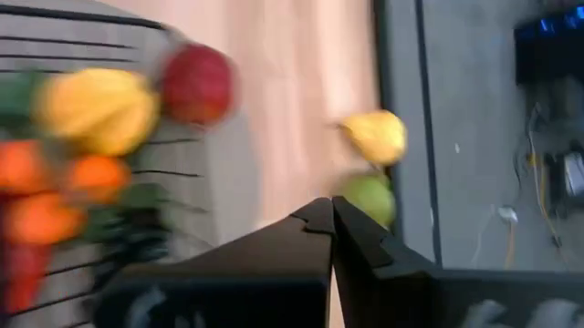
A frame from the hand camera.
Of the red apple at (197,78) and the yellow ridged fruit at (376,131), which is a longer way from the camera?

yellow ridged fruit

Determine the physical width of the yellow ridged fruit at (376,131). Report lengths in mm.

68

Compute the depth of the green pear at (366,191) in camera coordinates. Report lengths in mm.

364

